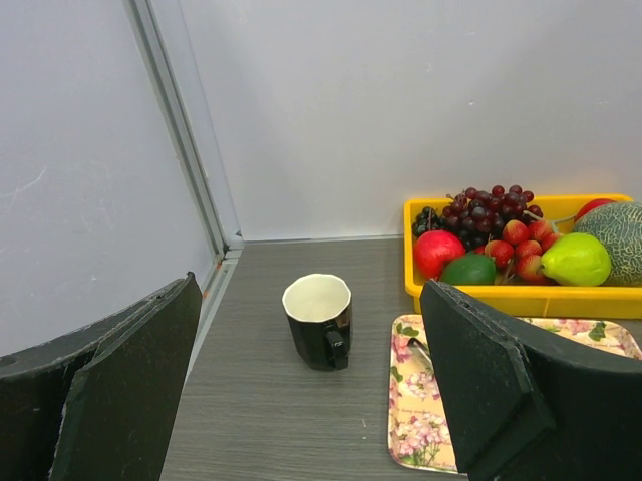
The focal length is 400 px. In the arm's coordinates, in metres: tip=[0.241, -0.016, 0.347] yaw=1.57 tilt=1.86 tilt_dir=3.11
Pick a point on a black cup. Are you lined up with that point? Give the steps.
Black cup: at (317, 301)
Going straight down, the gripper lands: below the picture
Error right in the picture ≈ -0.031 m
Error up in the picture ≈ 0.278 m
Picture right, in the arm's axes = (cos(yaw), sin(yaw)) = (cos(1.57), sin(1.57)) = (0.001, 1.000)
Picture up, in the arm's axes = (-sin(yaw), cos(yaw)) = (-1.000, 0.001)
Move = error right × picture right + error up × picture up = -0.031 × (0.001, 1.000) + 0.278 × (-1.000, 0.001) = (-0.278, -0.031) m
Goal = tip + move = (0.241, -0.016) + (-0.278, -0.031) = (-0.037, -0.047) m
Length of the move = √((-0.278)² + (-0.031)²) = 0.280 m
Lined up (within 0.02 m)? 0.280 ≥ 0.02, so no
